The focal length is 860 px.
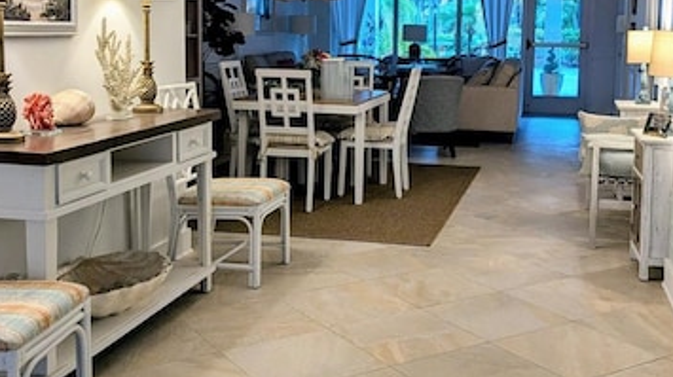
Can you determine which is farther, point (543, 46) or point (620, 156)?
point (543, 46)

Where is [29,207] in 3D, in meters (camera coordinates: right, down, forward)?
(-0.95, 0.06, 2.73)

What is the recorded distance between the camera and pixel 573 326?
3.65m

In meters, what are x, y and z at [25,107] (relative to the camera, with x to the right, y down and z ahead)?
(-1.10, -0.29, 3.11)

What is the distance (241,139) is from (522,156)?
3344 millimetres

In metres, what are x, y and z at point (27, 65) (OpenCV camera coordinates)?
(-1.20, -0.48, 3.38)

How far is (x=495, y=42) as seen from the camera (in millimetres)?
12244

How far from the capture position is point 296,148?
5.92 m

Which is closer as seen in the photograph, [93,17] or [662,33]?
[93,17]

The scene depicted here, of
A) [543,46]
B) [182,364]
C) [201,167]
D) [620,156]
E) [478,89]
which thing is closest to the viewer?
[182,364]

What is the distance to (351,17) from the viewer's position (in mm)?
12850

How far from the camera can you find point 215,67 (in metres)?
9.12

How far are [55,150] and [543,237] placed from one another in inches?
128

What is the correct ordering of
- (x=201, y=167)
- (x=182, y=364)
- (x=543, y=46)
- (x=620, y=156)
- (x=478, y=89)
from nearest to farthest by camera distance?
(x=182, y=364) → (x=201, y=167) → (x=620, y=156) → (x=478, y=89) → (x=543, y=46)

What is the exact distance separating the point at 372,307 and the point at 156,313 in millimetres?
945

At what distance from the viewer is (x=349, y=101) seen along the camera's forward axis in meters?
6.13

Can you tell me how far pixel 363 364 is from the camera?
3.28 meters

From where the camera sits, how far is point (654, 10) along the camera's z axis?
6558 millimetres

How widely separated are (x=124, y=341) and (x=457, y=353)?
1.33 m

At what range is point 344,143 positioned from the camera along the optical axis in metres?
6.32

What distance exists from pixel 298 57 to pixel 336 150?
511 cm

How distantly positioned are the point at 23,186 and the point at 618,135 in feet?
12.2
